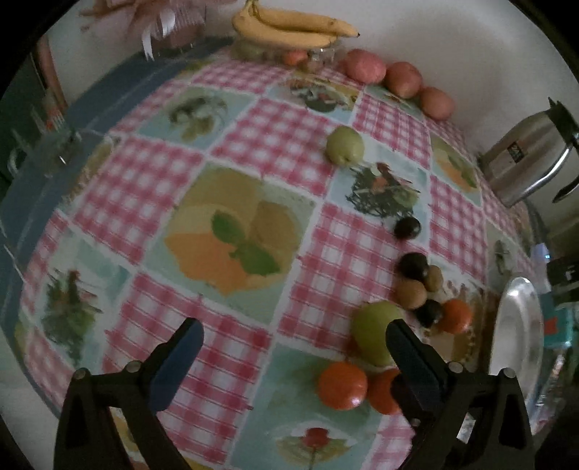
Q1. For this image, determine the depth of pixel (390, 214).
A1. about 21.1 cm

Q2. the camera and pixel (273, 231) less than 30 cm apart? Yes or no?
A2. yes

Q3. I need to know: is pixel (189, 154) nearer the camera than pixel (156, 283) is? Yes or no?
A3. no

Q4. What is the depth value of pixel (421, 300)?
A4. about 16.8 cm

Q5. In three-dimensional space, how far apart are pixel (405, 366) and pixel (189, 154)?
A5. about 24.5 cm

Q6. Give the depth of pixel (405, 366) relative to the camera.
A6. about 8.0 cm

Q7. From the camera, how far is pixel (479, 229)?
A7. about 23.9 cm

